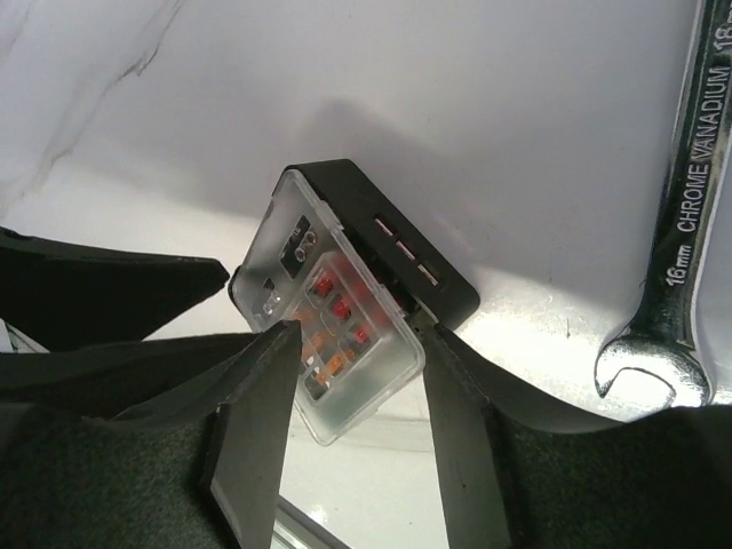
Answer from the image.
How far off is the spot at (162,390) from whoever took this picture? [mm] Roughly is fine.

141 millimetres, roughly.

How far off is the spot at (108,95) from whoever took this picture? [mm] Roughly is fine.

295 millimetres, roughly.

How far off is the spot at (230,68) from whoever took this picture? [mm] Roughly is fine.

221 millimetres, roughly.

